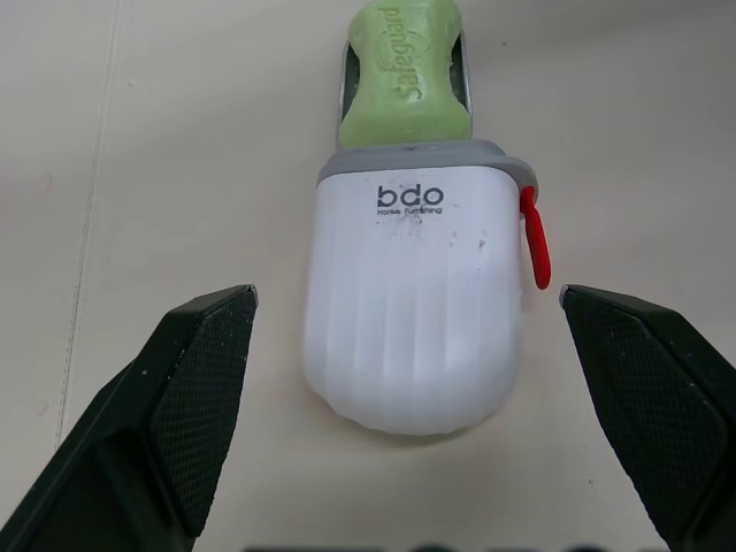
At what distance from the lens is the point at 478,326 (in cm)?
11.6

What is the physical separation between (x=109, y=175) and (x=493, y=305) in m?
0.196

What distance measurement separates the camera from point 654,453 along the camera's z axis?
7.2cm

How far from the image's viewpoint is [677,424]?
0.067m

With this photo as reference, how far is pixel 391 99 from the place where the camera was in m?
0.165

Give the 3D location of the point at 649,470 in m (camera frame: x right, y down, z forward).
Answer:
(0.046, 0.032, 0.074)

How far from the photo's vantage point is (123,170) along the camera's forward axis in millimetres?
217

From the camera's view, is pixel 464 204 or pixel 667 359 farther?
pixel 464 204

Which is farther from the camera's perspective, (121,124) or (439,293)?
(121,124)

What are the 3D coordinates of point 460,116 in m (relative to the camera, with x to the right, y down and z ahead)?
(0.033, -0.058, 0.164)

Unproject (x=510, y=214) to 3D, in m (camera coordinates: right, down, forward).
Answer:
(0.040, -0.017, 0.129)

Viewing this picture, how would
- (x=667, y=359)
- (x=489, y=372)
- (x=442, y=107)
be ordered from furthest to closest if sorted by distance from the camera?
(x=442, y=107) > (x=489, y=372) > (x=667, y=359)

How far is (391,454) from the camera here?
0.135 metres

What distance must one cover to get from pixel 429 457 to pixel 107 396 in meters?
0.095

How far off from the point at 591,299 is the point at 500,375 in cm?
3.2

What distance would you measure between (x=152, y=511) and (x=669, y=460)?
0.077 meters

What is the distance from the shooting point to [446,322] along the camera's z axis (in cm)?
11.8

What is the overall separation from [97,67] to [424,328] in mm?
255

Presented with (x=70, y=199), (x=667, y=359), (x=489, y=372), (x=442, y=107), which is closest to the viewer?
(x=667, y=359)

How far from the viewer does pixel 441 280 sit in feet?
0.404

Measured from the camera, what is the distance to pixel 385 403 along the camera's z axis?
120mm

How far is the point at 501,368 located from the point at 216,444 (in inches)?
2.75
